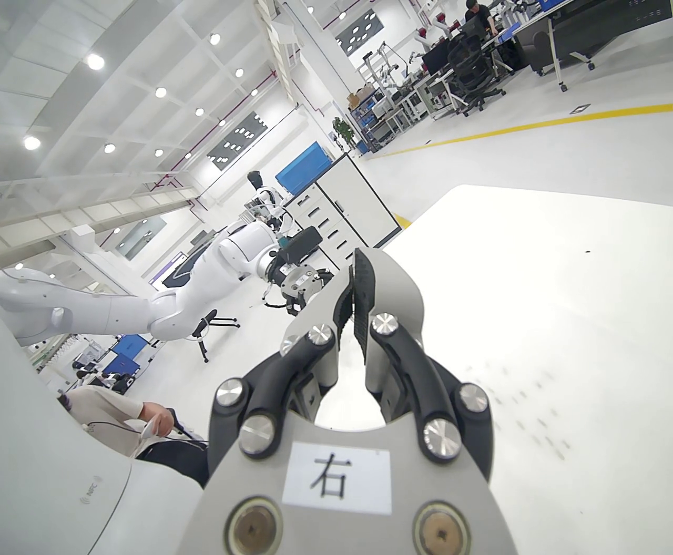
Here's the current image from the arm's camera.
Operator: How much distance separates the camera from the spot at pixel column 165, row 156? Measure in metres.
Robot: 5.494 metres
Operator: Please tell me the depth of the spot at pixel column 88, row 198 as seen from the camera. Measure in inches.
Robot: 170.6 inches
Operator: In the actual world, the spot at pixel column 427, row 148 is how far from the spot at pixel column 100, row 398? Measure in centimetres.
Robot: 481.2 centimetres
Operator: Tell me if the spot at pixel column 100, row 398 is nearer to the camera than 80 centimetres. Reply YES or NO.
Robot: NO
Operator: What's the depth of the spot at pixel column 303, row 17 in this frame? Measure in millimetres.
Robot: 4534 millimetres
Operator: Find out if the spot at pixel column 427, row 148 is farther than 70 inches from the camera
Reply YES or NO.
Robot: YES
